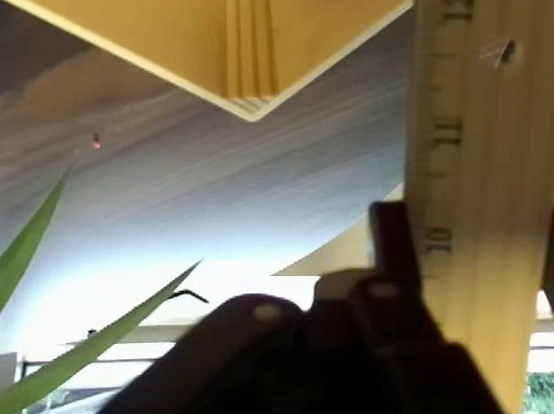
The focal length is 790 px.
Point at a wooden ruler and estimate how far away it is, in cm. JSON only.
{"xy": [500, 24], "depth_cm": 14.3}
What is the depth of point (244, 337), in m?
0.112
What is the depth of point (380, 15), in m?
0.274
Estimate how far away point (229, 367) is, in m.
0.105
